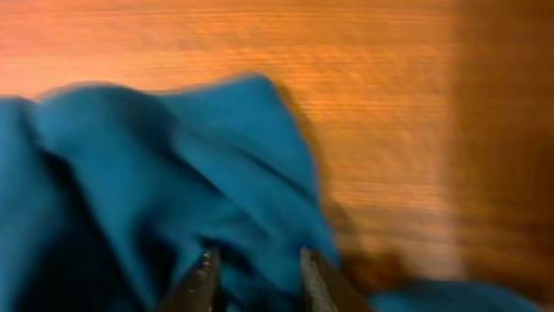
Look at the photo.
* **the spot at pixel (12, 21) compared to the spot at pixel (534, 276), nearer:** The spot at pixel (534, 276)
* **the spot at pixel (437, 181) to the spot at pixel (447, 70) straight line:** 6 centimetres
* **est. distance the spot at pixel (461, 214) to the spot at pixel (12, 21):** 31 centimetres
* **the spot at pixel (438, 254) depth (from camera):** 14 centimetres
* **the spot at pixel (130, 72) distance from viewpoint:** 18 centimetres
